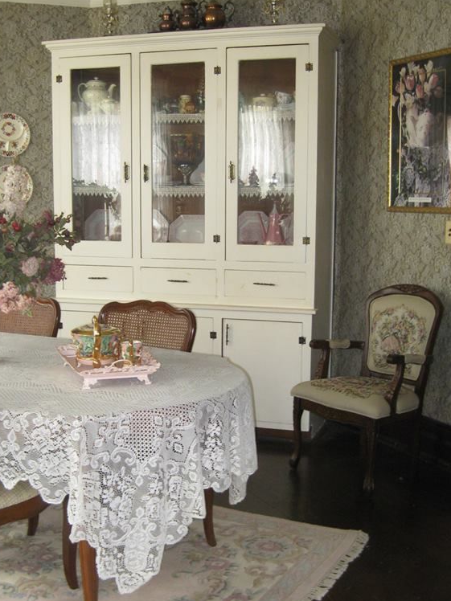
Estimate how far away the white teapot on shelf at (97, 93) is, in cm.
455.1
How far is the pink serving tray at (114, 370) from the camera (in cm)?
258.4
